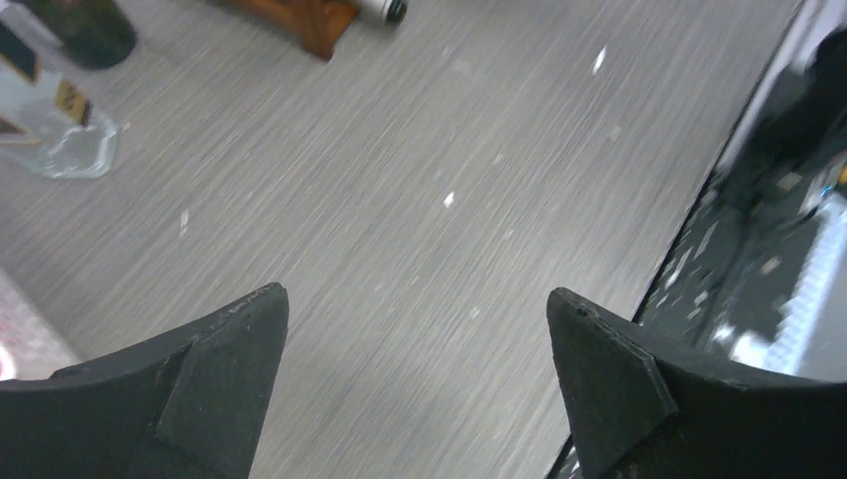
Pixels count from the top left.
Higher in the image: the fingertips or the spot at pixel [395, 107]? the spot at pixel [395, 107]
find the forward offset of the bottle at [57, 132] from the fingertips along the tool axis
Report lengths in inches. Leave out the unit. 8.3
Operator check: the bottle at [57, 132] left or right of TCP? left
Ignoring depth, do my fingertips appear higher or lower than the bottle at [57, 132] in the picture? lower
